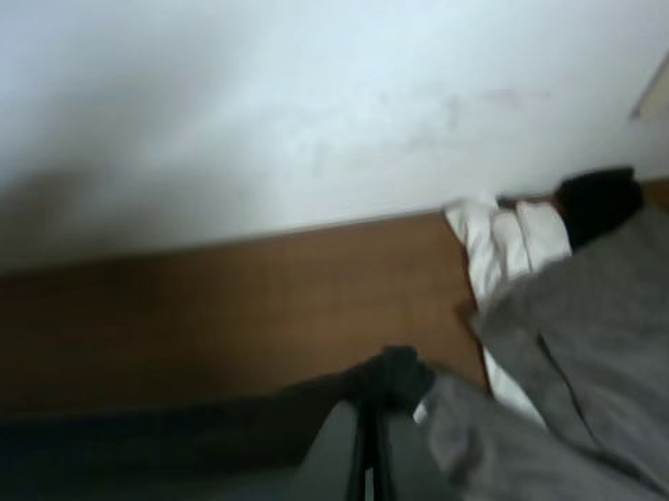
what depth is the point at column 272, row 25 at
(in centimetres) No need to be exact. -> 33 centimeters
What distance is the point at column 562, row 201 from the camera at, in centimetres? No need to be exact. -> 54 centimeters
How long would a straight line from the point at column 354, row 152 to the point at column 626, row 223 be, in centimetres? No need to be exact. -> 32 centimeters
What depth does the camera see the point at column 354, row 152 at, in centimetres? No need to be exact. -> 46 centimeters
Please tell me the depth of the point at column 432, row 469 as seen from the camera. (in centimetres) No need to be exact. -> 6 centimeters
What's the camera depth reading for the point at column 202, row 247, in centimetres? No need to be exact. -> 60 centimeters
From this vantage point, how far off is the point at column 488, row 465, in centimetres? No need to be exact. -> 41 centimeters
How far back from the lens is the point at column 626, row 223, in centimetres? No need to be exact. -> 48 centimeters
